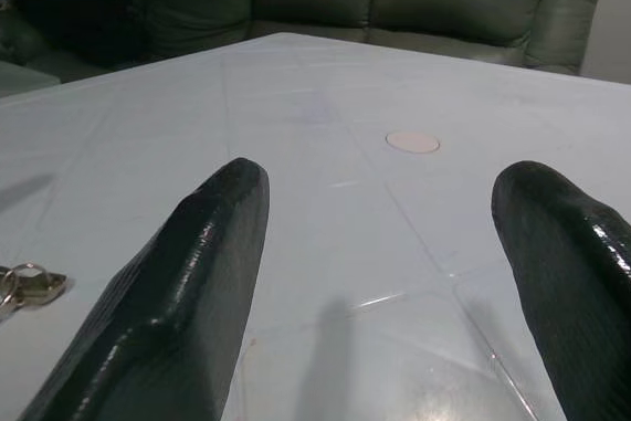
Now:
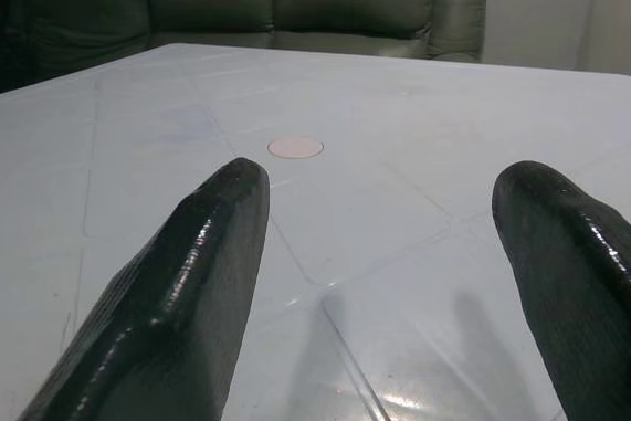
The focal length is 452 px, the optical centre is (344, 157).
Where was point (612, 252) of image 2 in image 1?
on the gripper
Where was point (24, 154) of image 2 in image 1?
[172, 121]
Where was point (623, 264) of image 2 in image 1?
on the gripper
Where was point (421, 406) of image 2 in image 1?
hidden
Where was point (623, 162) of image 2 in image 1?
out of view
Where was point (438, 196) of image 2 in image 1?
hidden
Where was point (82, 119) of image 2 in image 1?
[214, 95]
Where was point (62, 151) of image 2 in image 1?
[202, 122]
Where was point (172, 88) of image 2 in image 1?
[289, 75]
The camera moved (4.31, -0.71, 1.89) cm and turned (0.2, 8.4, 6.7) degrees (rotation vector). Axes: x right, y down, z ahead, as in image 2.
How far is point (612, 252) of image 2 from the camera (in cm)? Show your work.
Same point in image 1: it moves with the camera, so can't triangulate
Estimated depth ≈ 6.5 cm
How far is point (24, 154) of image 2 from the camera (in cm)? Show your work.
Same point in image 1: (172, 121)
Lens distortion: small
Without the rotation = (172, 121) rotated by (-0.2, -8.4, -6.7) degrees = (88, 146)
Disparity in x = 88 - 24 = 64 px
Pixels from centre = 88 - 344 = -256 px
Depth = (focal length · move right - pixels from centre · move ahead) / disparity = (452 · 4.31 - (-256) · 1.89) / 64 = (1948.12 - (-483.84)) / 64 = 2431.96 / 64 = 38.0 cm
